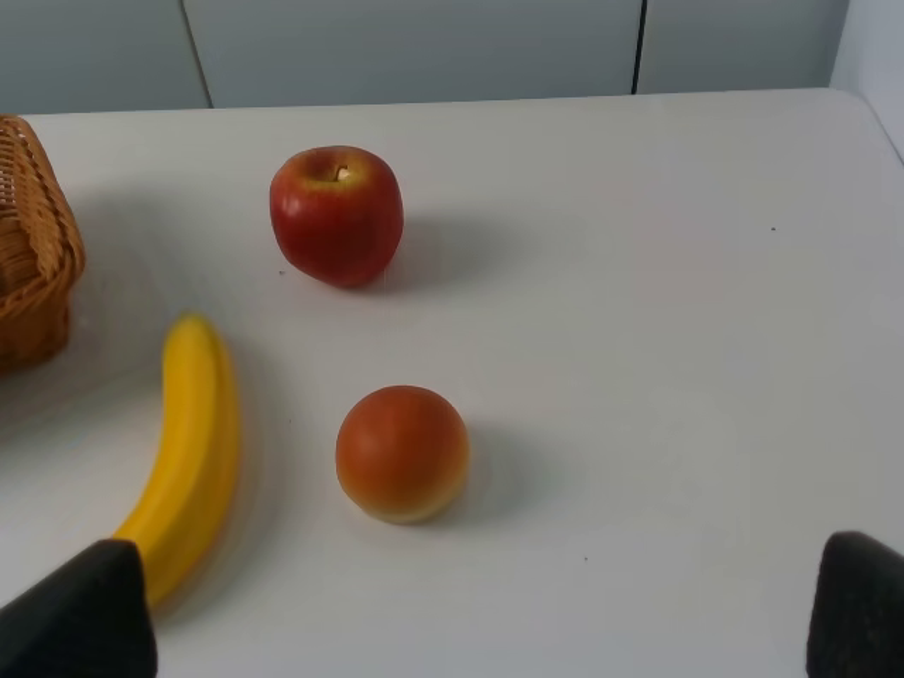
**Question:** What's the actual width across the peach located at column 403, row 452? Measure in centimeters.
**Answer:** 6.5 cm or so.

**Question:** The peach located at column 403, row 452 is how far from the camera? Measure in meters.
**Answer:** Somewhere near 0.396 m.

